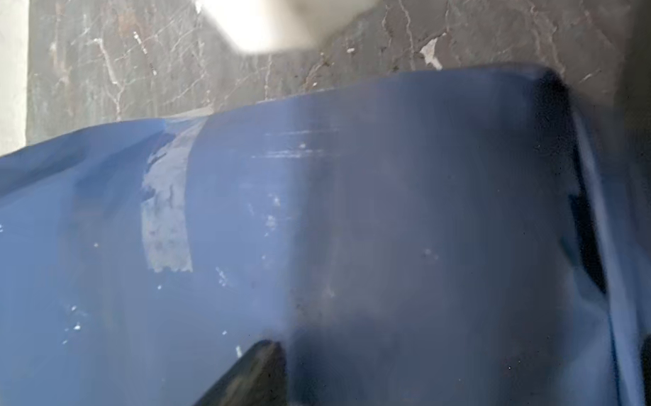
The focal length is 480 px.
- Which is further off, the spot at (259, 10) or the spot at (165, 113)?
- The spot at (165, 113)
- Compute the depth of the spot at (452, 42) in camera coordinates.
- 0.153 metres
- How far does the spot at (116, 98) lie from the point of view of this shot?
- 0.320 metres
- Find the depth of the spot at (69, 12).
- 0.359 metres
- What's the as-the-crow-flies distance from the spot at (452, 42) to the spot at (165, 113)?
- 0.180 metres
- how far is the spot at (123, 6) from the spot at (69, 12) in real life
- 0.071 metres
